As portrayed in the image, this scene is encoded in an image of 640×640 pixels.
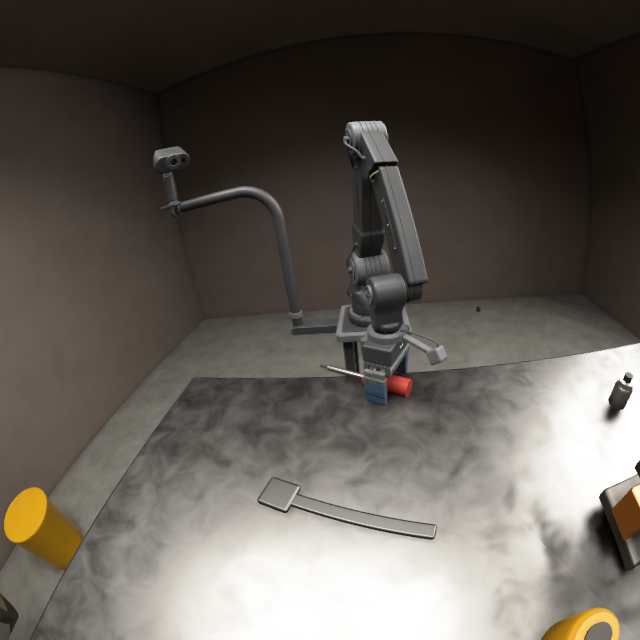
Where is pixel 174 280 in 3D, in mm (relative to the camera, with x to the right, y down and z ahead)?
(-1577, -428, 2872)

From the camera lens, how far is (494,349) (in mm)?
2003

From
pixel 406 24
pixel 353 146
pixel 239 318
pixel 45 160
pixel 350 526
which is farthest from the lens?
pixel 239 318

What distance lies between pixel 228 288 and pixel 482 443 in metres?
3.15

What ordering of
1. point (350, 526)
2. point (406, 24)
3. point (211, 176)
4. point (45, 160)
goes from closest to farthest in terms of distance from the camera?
point (350, 526), point (45, 160), point (406, 24), point (211, 176)

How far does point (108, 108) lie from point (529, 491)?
336.5 cm

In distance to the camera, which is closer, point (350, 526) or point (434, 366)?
point (350, 526)

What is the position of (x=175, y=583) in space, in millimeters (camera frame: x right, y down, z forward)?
(-185, 337, 230)

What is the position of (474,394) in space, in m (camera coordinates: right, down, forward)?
(0.290, 0.140, 0.483)

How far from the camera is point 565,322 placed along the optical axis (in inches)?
83.00

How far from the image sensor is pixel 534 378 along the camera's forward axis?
0.48 m

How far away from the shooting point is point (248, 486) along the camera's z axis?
382 mm

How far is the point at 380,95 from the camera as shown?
82.06 inches

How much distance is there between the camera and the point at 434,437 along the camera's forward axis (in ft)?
1.37

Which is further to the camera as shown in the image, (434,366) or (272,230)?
(272,230)

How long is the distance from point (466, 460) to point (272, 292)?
291.9cm

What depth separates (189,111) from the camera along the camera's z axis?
231.6 cm

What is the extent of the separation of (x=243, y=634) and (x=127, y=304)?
2.61 meters

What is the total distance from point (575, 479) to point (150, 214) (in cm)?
328.0

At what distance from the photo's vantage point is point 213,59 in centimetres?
188.4

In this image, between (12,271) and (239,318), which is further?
(239,318)

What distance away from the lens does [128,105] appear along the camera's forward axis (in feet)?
6.13

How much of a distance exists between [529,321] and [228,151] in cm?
337.4
